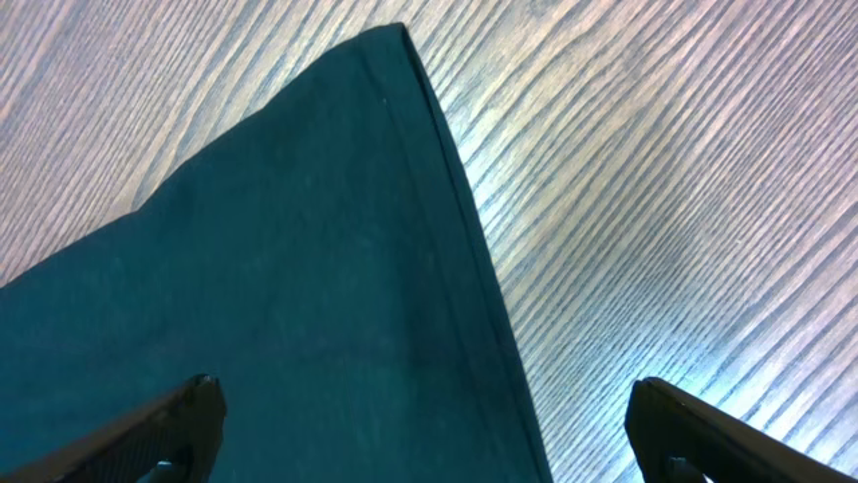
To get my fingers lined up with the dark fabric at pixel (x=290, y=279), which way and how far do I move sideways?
I'd say 6.9 centimetres to the left.

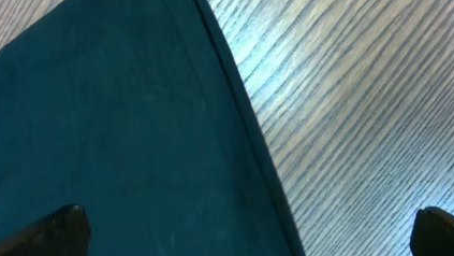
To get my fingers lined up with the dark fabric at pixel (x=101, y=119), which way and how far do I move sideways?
I'd say 9.8 centimetres to the left.

